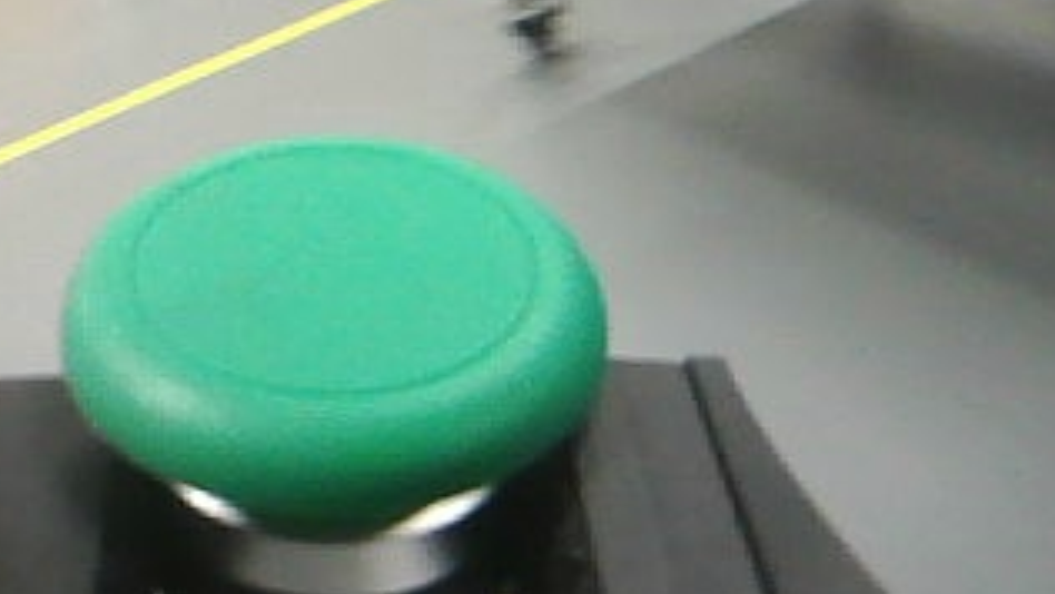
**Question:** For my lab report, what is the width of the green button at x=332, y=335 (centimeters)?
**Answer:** 3.3

